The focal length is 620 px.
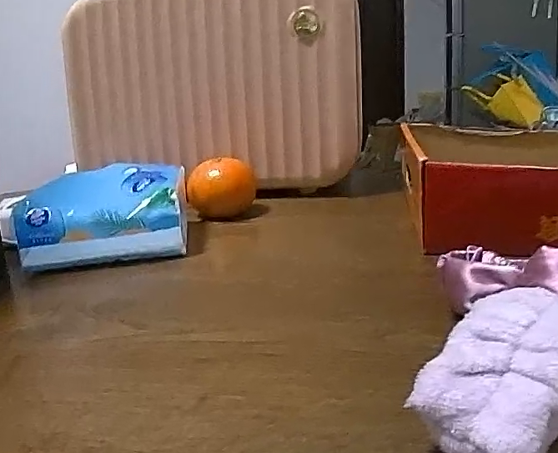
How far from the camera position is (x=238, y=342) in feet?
1.11

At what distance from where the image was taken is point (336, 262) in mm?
448

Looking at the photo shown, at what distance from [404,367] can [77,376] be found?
0.563ft

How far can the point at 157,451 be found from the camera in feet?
0.81

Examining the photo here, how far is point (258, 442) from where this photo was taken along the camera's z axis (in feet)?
0.81

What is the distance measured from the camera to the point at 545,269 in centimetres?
28.6

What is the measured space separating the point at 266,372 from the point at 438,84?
4754 millimetres

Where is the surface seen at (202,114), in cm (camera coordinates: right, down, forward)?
(-7.7, -11.4, 62.2)

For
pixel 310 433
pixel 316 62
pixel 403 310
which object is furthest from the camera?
pixel 316 62

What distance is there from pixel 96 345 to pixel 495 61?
2862 mm

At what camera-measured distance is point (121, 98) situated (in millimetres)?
626

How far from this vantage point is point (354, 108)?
614 mm

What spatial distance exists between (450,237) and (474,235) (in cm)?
1.7

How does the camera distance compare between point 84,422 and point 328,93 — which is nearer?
point 84,422

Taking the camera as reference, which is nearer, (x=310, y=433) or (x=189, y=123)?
(x=310, y=433)

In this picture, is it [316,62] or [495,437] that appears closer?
[495,437]

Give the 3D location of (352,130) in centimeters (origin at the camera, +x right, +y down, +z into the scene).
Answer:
(7.1, -9.7, 61.9)

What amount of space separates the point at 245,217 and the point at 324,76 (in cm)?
15.8

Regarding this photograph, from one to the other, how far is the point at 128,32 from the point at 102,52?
3.4 cm

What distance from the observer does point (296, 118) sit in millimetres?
612

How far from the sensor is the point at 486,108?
2.79 m

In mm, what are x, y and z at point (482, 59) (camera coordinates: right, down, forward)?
(963, -853, 2886)

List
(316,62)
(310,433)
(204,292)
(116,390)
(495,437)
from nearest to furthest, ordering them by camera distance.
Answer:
(495,437) < (310,433) < (116,390) < (204,292) < (316,62)
